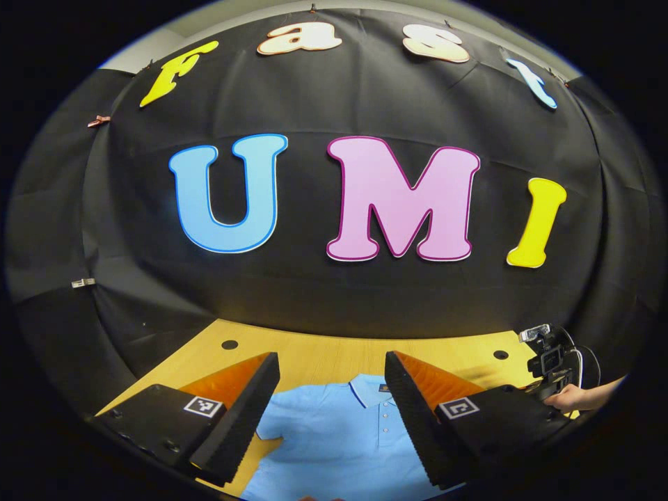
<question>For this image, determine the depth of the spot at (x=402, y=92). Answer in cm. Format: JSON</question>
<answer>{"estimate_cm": 37.0}</answer>
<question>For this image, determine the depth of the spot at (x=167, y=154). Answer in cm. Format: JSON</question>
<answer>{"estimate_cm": 42.3}</answer>
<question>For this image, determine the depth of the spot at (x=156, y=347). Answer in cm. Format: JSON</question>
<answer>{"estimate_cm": 54.4}</answer>
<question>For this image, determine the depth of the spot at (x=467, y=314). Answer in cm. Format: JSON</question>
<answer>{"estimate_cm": 54.0}</answer>
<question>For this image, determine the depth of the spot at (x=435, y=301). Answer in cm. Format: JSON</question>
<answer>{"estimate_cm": 53.6}</answer>
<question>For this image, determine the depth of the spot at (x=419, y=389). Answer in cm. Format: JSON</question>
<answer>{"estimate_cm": 8.6}</answer>
